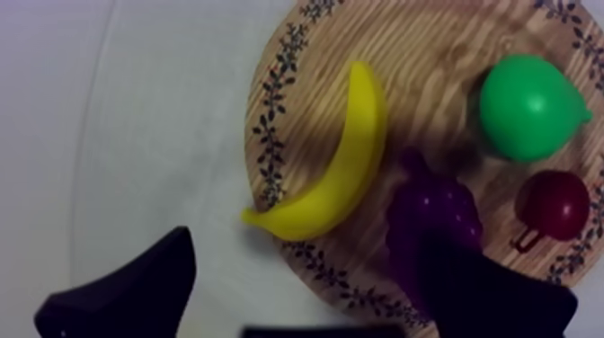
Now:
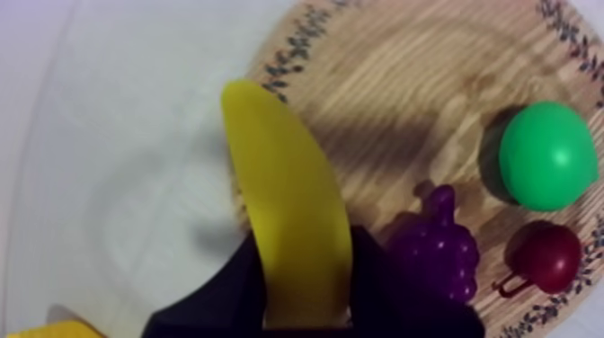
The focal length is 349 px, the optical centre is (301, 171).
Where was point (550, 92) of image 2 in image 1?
[523, 45]
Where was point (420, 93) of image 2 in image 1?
[400, 78]
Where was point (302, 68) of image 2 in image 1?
[294, 79]
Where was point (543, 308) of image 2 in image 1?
[567, 258]
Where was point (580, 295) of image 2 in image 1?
[602, 238]
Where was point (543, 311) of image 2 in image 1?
[568, 261]
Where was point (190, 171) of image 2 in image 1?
[220, 186]
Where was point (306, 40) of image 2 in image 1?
[292, 54]
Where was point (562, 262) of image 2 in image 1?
[568, 206]
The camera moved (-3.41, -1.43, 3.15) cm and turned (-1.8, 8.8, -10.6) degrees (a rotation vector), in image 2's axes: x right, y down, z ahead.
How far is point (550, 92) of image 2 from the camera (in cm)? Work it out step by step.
Same point in image 1: (523, 45)
Lens distortion: too large to triangulate
Depth ~ 20.7 cm
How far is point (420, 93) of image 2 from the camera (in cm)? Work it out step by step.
Same point in image 1: (400, 78)
Lens distortion: too large to triangulate
Depth ~ 23.4 cm
